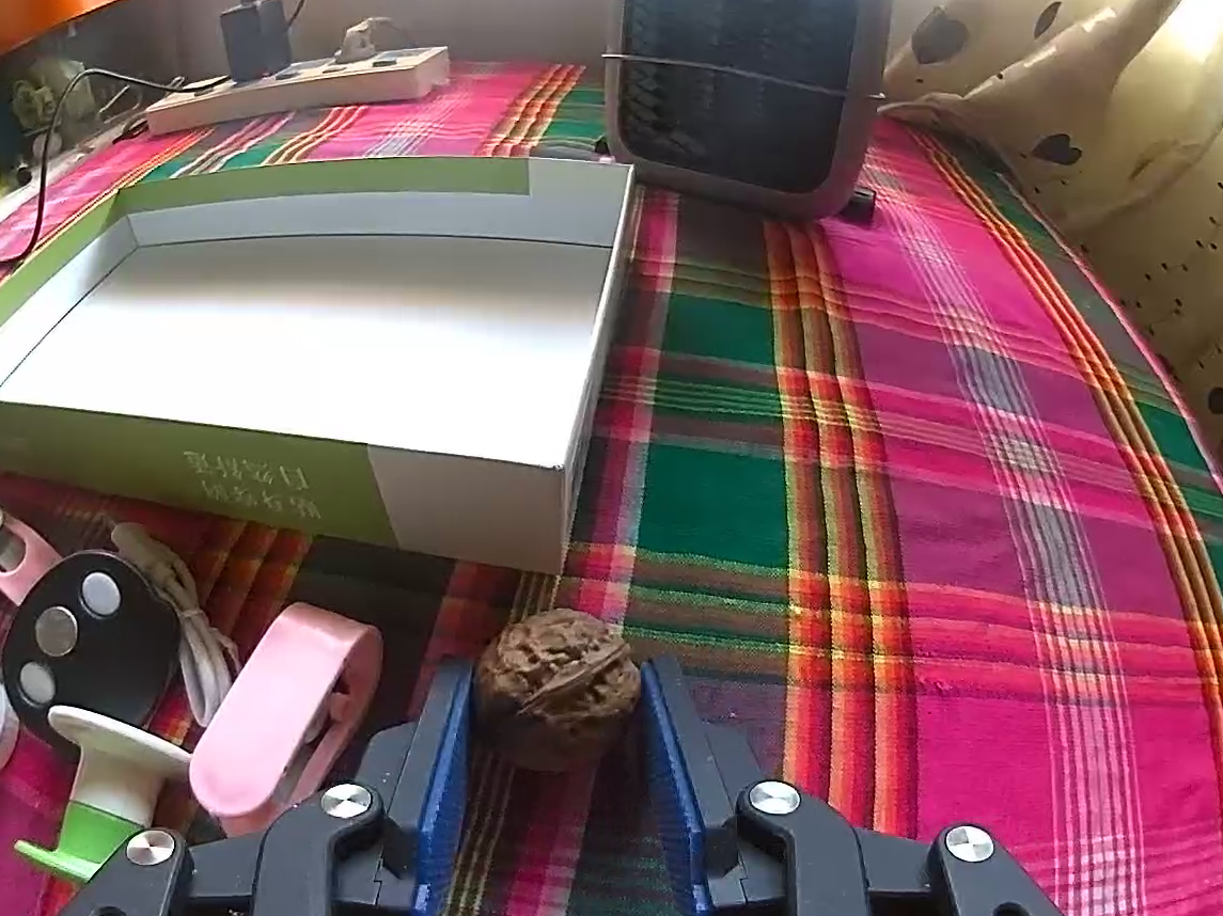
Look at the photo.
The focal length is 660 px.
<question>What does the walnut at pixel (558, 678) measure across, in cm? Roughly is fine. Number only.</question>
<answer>3</answer>
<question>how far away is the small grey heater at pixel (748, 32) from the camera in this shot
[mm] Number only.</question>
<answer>197</answer>
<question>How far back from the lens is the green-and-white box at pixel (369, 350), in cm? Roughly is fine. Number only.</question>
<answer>19</answer>
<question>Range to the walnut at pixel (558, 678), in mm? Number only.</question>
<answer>106</answer>
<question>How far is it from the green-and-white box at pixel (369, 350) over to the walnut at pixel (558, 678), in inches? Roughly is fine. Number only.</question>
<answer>5</answer>
